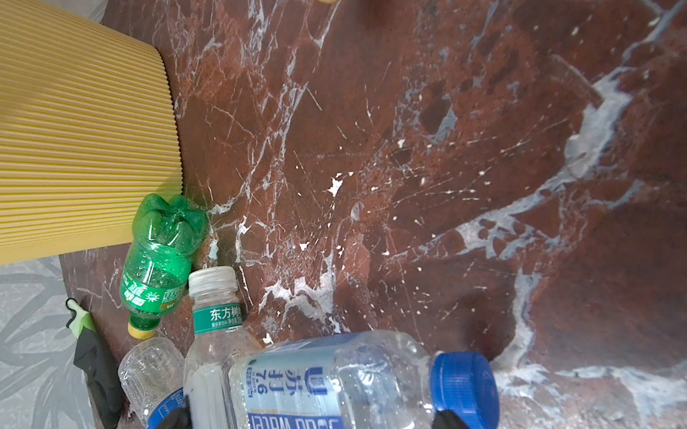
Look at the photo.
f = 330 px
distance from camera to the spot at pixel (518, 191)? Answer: 0.168 m.
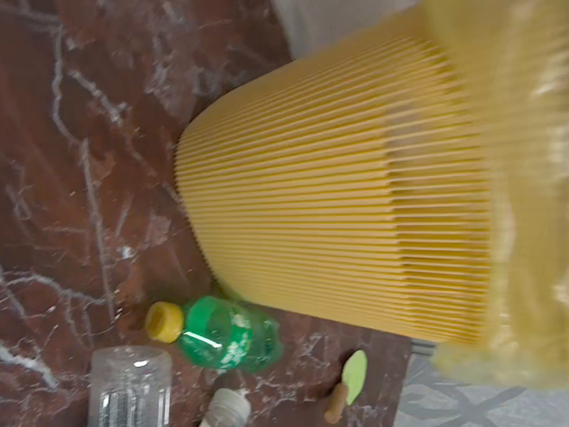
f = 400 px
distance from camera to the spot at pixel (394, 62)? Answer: 0.265 m.
